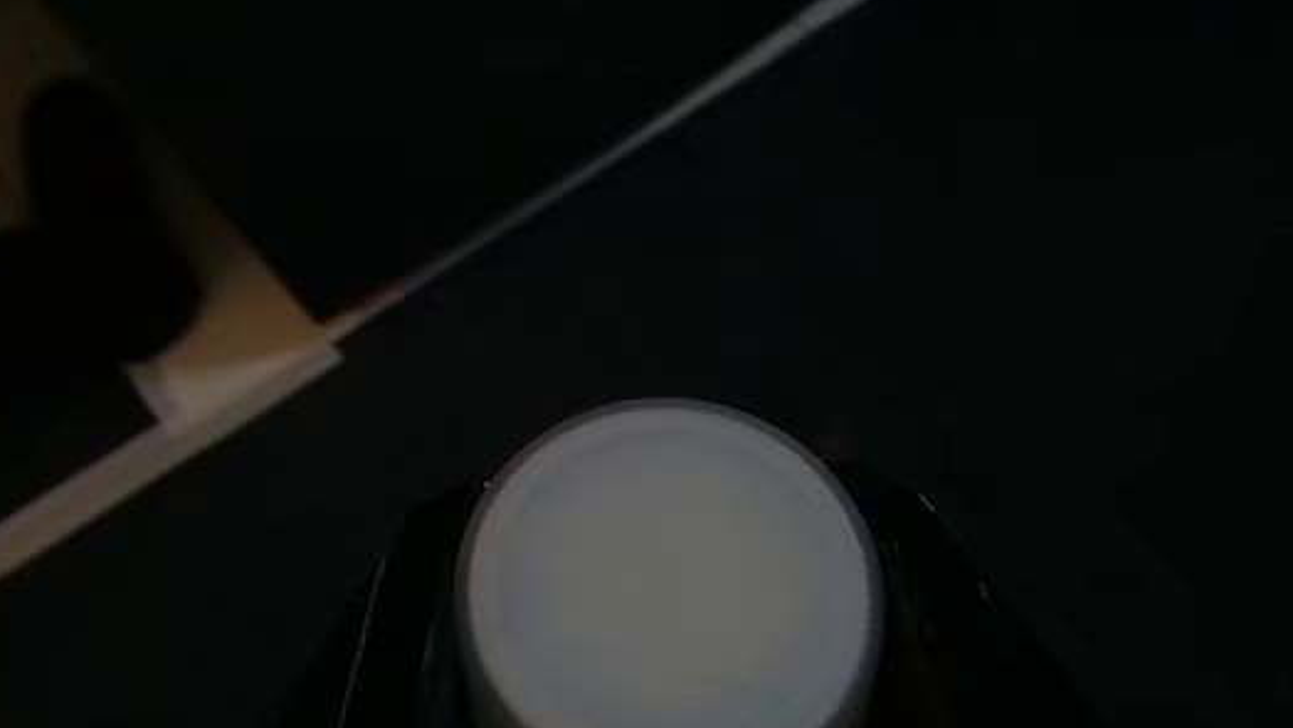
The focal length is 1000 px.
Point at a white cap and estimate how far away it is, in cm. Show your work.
Location: (669, 581)
Edge pixels: (462, 632), (879, 632)
Size in pixels = 879 - 462 = 417 px
True size ≈ 3.2 cm
Distance from the camera = focal length · true size / size in pixels = 1000 · 3.2 / 417 = 7.7 cm
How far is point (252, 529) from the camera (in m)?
0.67
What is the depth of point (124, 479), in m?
0.68
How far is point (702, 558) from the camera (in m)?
0.08
